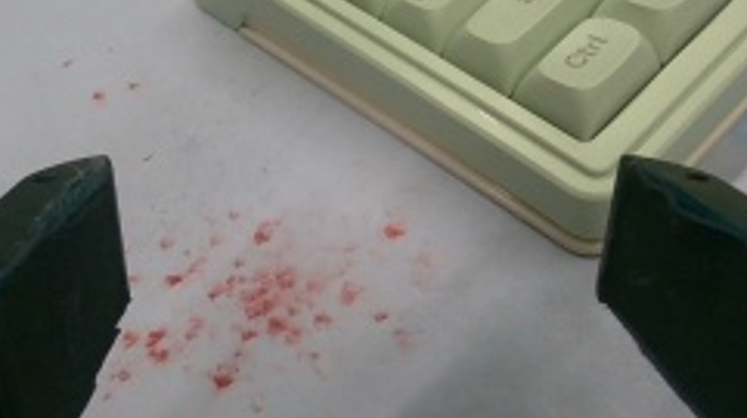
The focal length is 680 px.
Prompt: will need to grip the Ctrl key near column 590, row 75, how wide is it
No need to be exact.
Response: 1 inch

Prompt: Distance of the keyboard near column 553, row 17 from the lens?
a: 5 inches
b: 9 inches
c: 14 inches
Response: a

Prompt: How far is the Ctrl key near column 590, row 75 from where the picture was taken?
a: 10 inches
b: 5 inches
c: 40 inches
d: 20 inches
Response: b

